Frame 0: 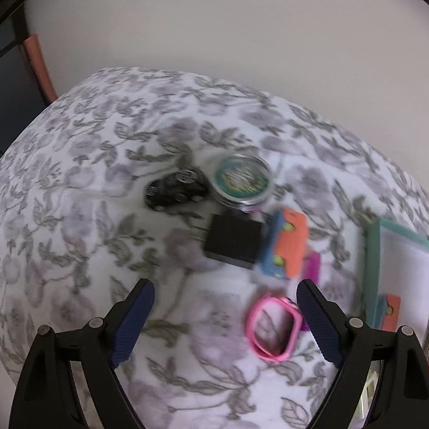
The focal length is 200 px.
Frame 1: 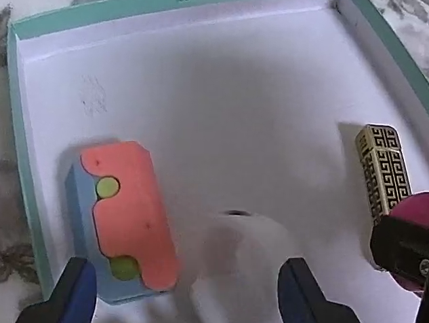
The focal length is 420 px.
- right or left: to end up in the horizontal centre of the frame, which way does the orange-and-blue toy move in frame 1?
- Right.
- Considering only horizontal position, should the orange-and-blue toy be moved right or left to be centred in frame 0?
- Left.
